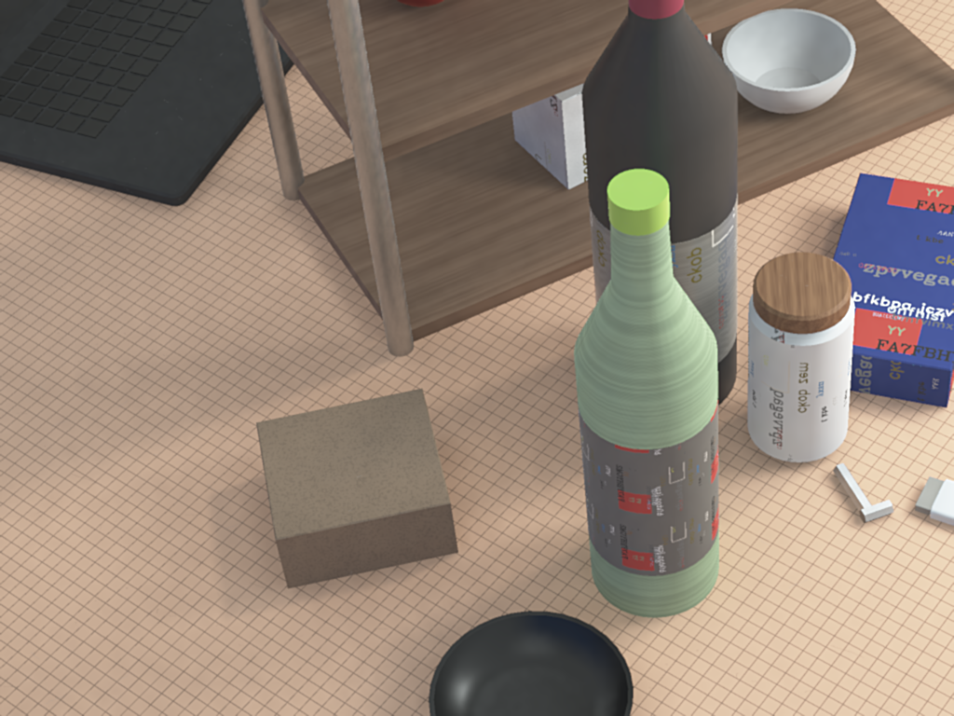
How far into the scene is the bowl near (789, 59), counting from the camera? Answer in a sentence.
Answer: The camera is separated from the bowl near (789, 59) by 1.51 m.
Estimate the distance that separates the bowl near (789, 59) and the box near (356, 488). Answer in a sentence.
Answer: The segment joining the bowl near (789, 59) and the box near (356, 488) has a length of 0.51 m.
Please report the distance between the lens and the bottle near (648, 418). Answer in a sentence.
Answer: The bottle near (648, 418) sits 1.08 m from the camera.
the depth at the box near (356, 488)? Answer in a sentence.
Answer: Looking through the camera, the box near (356, 488) is about 1.23 m away.
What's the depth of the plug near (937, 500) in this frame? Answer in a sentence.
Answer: The image puts the plug near (937, 500) at a depth of 1.24 m.
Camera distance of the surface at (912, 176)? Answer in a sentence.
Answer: From the lens, the surface at (912, 176) is about 1.45 m away.
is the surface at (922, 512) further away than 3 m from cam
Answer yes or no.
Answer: No
